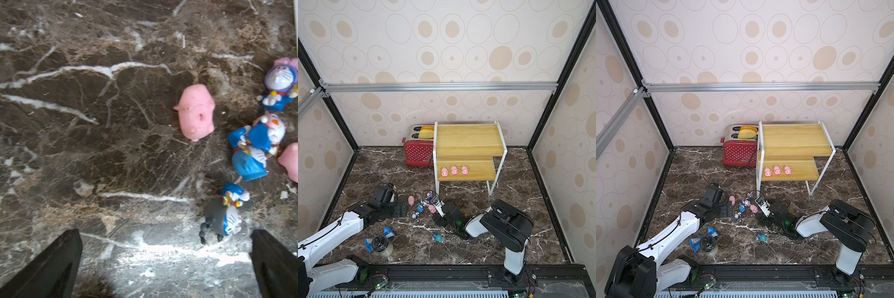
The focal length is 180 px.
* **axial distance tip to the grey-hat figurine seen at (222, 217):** 4 centimeters
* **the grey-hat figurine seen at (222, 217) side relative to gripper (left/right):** right
